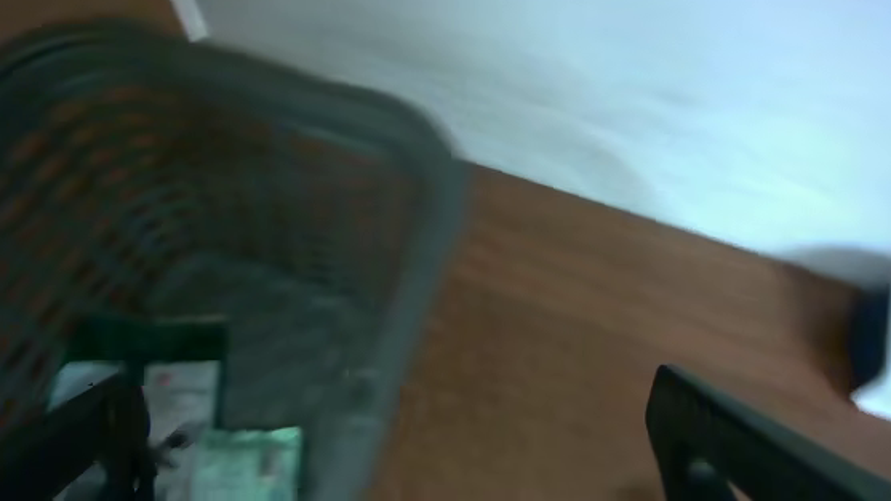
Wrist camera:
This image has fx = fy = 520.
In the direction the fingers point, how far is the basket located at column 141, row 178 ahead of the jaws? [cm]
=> The basket located at column 141, row 178 lies ahead of the gripper tips, along the gripper axis, by 33 centimeters.
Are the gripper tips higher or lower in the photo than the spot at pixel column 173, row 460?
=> The gripper tips are higher in the photo.
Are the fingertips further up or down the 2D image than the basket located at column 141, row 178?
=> In the 2D image, the fingertips appear further down.
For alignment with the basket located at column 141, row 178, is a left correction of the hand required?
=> yes
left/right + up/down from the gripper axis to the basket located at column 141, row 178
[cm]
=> The sideways and vertical offset from the gripper's axis to the basket located at column 141, row 178 is 22 centimeters left and 9 centimeters down.
